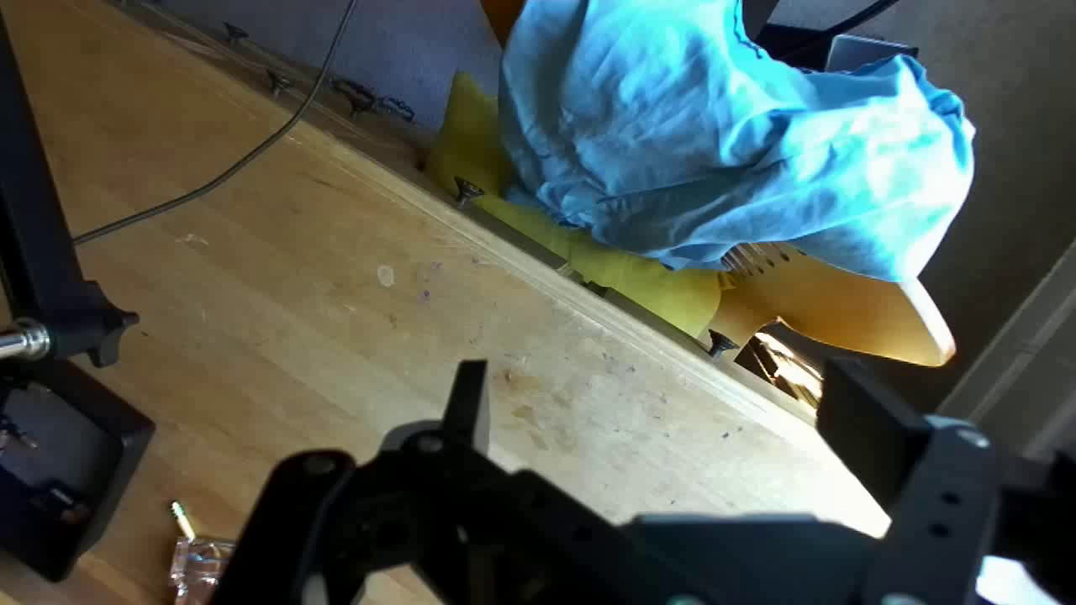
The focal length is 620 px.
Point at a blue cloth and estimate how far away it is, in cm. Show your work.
Position in the image: (724, 135)
Opposite edges: (500, 122), (973, 151)
Size in the image = √((973 − 500)² + (151 − 122)²) = 474 px
True size ≈ 33.8 cm
Distance from the camera = focal length × true size / size in the image = 620 × 33.8 / 474 = 44.2 cm
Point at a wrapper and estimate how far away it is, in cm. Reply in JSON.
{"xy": [199, 564], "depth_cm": 57.4}
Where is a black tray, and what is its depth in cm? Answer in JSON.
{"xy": [126, 471], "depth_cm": 55.3}
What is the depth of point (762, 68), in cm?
42.4
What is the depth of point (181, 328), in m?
0.543
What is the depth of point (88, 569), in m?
0.586
